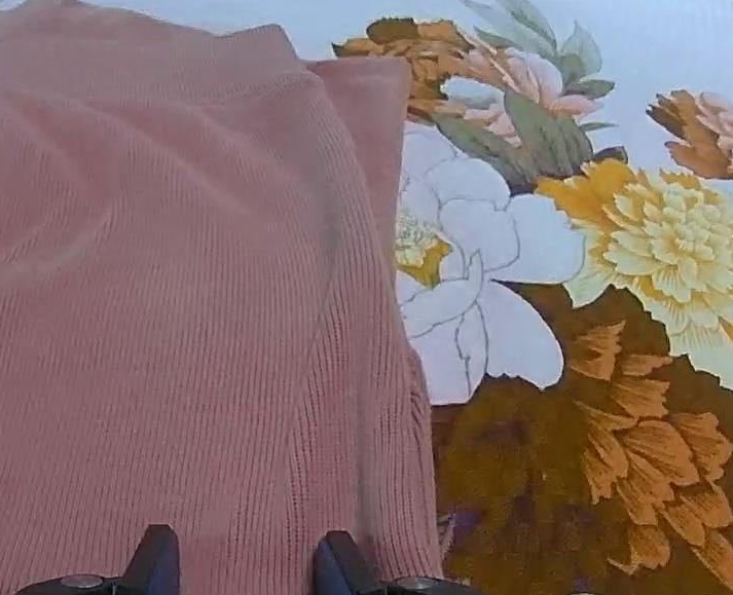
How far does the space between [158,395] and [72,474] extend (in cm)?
3.2

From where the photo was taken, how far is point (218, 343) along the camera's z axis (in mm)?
201

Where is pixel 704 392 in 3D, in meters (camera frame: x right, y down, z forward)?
(0.108, 0.027, 0.225)

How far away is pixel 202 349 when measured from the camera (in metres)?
0.20

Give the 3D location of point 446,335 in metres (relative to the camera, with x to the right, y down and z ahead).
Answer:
(0.024, 0.011, 0.225)

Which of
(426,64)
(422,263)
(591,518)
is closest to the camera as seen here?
(591,518)

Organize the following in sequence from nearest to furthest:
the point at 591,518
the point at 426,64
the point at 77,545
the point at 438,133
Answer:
the point at 77,545 < the point at 591,518 < the point at 438,133 < the point at 426,64

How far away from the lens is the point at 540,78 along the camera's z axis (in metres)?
0.38

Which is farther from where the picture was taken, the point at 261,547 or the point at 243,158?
the point at 243,158

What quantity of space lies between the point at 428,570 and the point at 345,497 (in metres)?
0.02

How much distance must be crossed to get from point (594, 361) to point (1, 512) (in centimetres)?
17.1

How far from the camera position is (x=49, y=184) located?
23.2 centimetres

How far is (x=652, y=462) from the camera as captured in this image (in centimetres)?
19.9

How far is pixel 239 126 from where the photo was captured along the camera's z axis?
280mm

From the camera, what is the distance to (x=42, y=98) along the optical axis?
0.26 metres

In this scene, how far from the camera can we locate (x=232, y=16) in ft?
1.23

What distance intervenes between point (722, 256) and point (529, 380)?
127mm

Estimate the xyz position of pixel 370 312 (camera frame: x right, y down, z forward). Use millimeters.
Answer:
(1, 4, 213)

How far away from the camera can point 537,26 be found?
1.415ft

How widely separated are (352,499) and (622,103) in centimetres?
29.6

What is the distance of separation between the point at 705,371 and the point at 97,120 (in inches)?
8.86

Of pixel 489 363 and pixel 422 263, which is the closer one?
pixel 489 363

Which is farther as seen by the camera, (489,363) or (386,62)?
(386,62)
